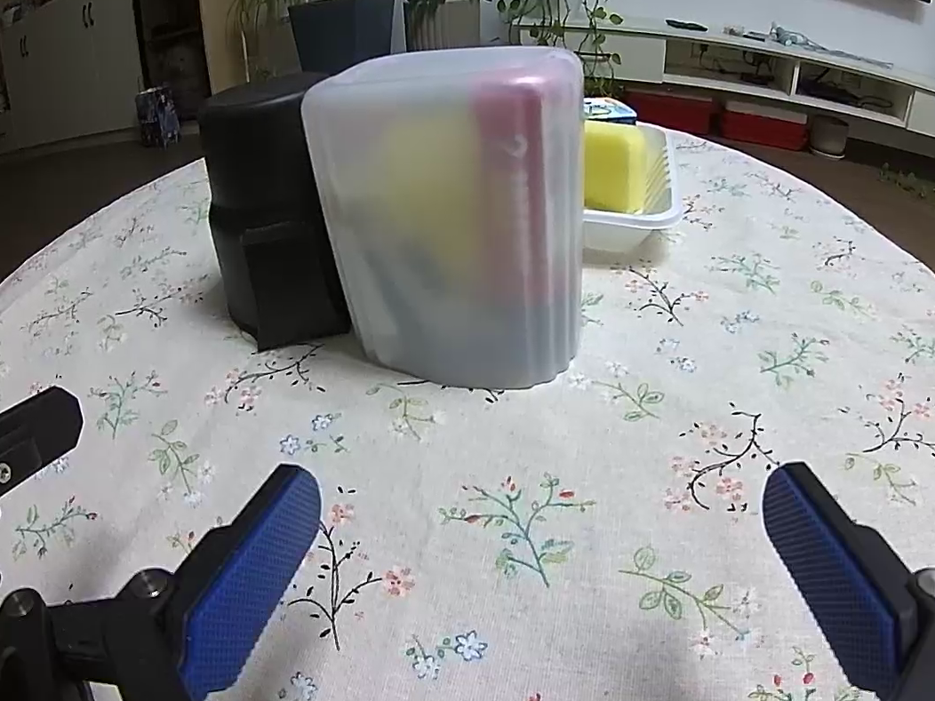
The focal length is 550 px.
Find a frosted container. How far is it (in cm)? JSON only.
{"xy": [459, 220], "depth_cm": 18.7}
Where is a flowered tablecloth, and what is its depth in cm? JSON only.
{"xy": [539, 586], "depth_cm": 15.4}
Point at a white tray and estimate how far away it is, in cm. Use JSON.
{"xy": [636, 220], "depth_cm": 28.4}
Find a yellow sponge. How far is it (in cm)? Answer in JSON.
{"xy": [614, 167], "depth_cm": 33.3}
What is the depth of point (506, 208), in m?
0.18
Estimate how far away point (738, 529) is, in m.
0.17
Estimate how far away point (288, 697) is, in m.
0.12
